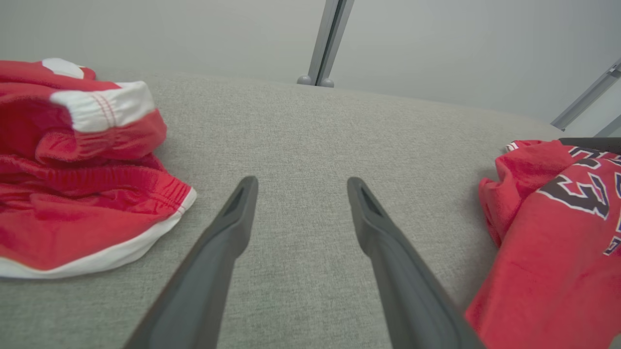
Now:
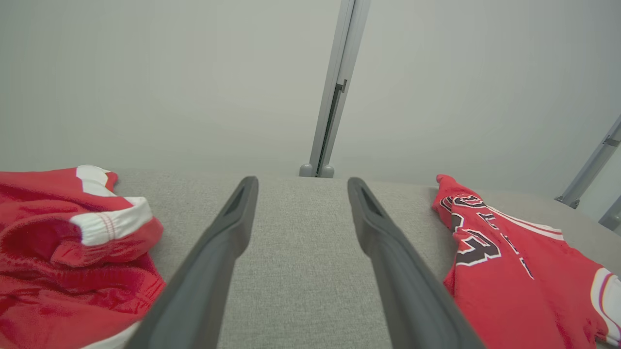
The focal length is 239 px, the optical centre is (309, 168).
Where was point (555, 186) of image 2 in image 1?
[548, 116]
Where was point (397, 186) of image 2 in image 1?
[410, 100]
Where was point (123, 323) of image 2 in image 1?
[142, 224]
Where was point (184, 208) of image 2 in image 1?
[183, 110]
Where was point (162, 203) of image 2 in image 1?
[156, 104]
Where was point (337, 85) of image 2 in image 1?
out of view
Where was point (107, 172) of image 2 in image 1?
[82, 67]
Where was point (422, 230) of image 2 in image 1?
[438, 143]
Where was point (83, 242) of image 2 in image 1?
[76, 127]
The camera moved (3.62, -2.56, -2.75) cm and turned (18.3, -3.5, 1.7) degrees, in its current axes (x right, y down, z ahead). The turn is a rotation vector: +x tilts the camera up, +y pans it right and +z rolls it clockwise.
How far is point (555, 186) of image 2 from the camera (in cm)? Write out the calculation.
In image 1: (548, 116)
Lens distortion: too large to triangulate
Depth by eye ≈ 96.3 cm
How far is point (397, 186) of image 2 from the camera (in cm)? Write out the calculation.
In image 1: (410, 100)
Lens distortion: small
Without the rotation = (410, 100) rotated by (-18.3, 3.5, -1.7) degrees = (422, 174)
Disparity in x = 422 - 397 = 25 px
Pixels from centre = 422 - 309 = 113 px
Depth = (focal length × move right - pixels from centre × move ahead) / disparity = (239 × 3.62 - 113 × (-2.75)) / 25 = (865.18 - (-310.75)) / 25 = 1175.93 / 25 = 47.0 cm
